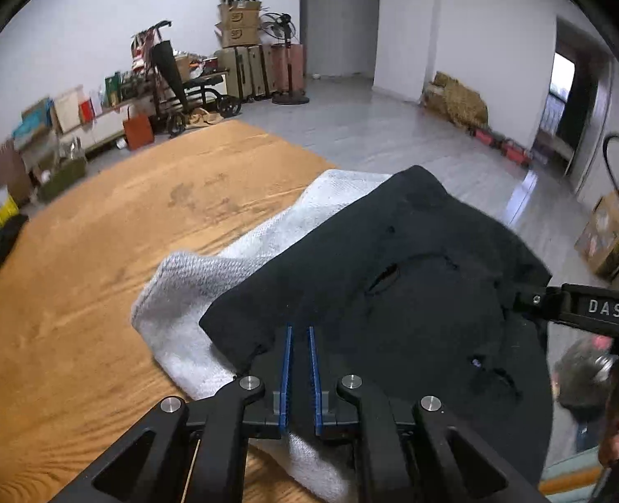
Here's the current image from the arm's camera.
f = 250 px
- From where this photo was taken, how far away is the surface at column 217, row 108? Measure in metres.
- 1.719 metres or so.
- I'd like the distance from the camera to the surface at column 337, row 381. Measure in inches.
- The camera is 2.7 inches from the surface at column 337, row 381.
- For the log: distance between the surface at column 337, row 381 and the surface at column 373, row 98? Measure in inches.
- I'd say 117.7 inches.
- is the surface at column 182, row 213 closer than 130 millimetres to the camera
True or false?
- False
